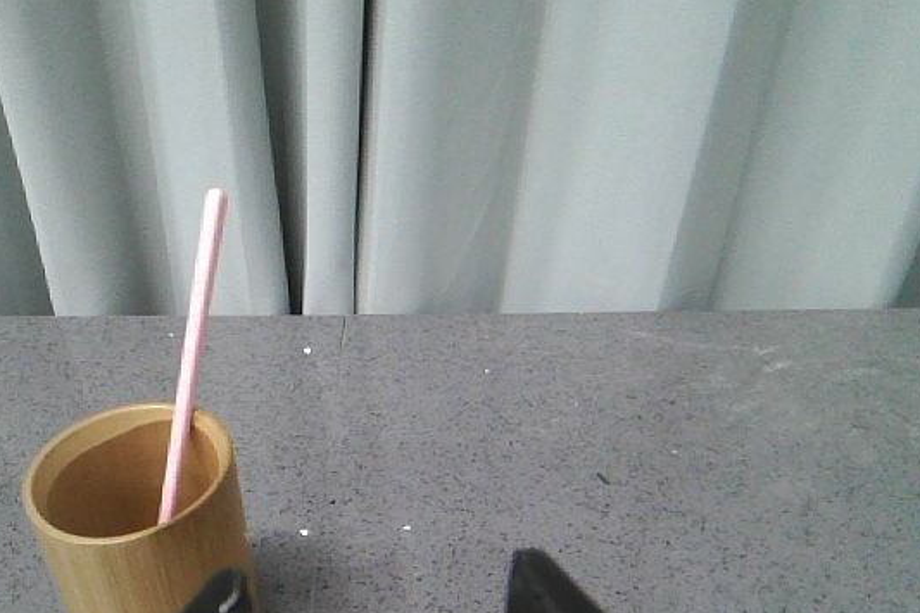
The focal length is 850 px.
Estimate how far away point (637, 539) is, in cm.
47.1
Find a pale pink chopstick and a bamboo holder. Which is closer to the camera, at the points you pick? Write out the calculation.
Pale pink chopstick: at (214, 208), depth ≈ 34.7 cm
Bamboo holder: at (126, 570), depth ≈ 30.8 cm
Depths: 30.8 < 34.7
Closer: bamboo holder
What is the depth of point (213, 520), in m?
0.321
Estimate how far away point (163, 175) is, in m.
0.633
